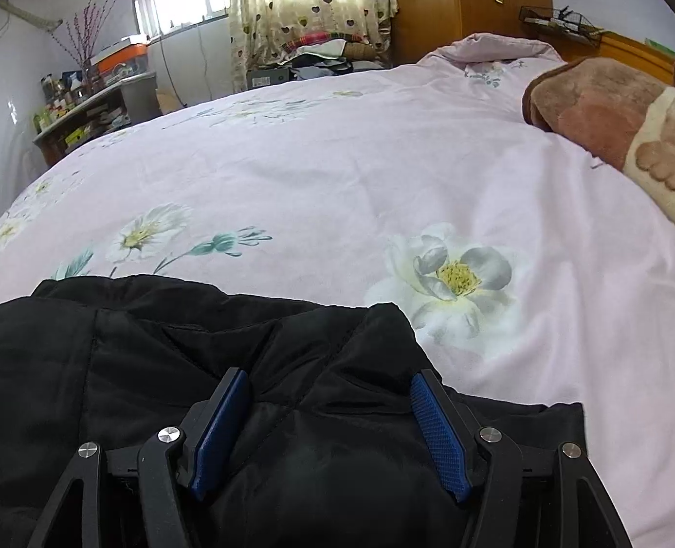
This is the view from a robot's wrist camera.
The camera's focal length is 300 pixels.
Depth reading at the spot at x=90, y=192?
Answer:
360 millimeters
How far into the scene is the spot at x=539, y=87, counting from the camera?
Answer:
406 millimeters
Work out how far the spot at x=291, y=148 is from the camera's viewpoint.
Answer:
338 millimeters
